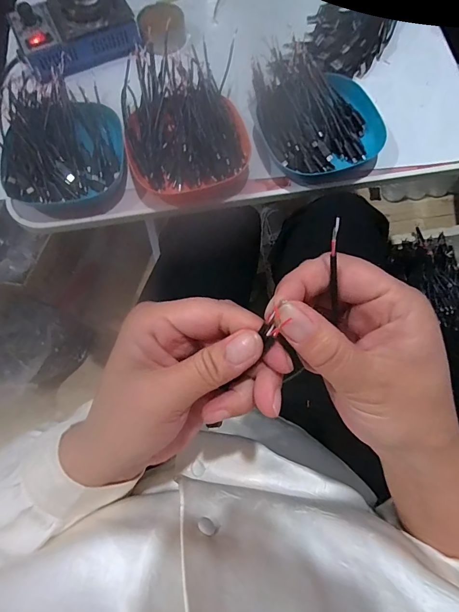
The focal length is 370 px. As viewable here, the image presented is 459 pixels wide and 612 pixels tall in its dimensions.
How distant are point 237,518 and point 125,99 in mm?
449

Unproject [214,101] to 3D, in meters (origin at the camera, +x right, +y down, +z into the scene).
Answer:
(-0.018, -0.244, 0.440)

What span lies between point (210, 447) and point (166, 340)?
0.137 m

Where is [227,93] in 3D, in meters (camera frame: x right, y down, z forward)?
(-0.003, -0.280, 0.483)

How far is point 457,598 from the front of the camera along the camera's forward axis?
19.1 cm

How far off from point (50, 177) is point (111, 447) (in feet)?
1.142

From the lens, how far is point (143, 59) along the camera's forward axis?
43.5 centimetres

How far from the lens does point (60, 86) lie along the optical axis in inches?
17.57

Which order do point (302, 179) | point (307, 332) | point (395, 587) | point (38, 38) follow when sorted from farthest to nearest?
point (38, 38)
point (302, 179)
point (395, 587)
point (307, 332)

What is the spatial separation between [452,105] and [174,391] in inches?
20.46

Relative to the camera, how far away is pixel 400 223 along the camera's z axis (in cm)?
101.0

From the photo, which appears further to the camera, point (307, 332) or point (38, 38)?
point (38, 38)

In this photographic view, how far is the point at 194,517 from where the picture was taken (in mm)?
212

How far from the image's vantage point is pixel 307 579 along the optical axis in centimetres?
19.4

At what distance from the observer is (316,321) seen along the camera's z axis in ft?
0.544

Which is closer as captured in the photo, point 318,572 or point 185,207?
point 318,572

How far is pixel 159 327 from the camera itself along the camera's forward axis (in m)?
0.184

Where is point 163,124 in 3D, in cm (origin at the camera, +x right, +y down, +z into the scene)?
(-7.9, -21.8, 44.0)

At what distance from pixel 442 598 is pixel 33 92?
1.939ft

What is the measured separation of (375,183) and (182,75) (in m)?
0.262

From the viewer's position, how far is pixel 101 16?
0.475m

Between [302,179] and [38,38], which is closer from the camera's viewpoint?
[302,179]

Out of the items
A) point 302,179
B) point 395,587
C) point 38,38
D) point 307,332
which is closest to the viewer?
point 307,332
